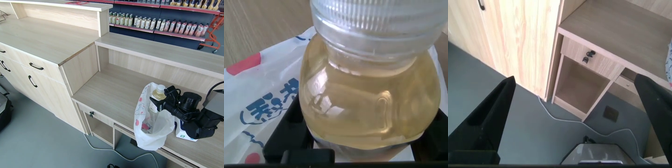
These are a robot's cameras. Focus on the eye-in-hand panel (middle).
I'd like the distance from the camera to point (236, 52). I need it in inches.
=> Point (236, 52) sits about 11.6 in away.
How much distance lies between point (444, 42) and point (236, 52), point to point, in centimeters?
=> Close to 42.4 cm.
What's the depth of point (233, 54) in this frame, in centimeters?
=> Maybe 29.1 cm.
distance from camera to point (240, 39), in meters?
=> 0.313 m.
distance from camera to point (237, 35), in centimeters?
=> It's 31.9 cm away.
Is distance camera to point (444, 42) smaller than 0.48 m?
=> Yes
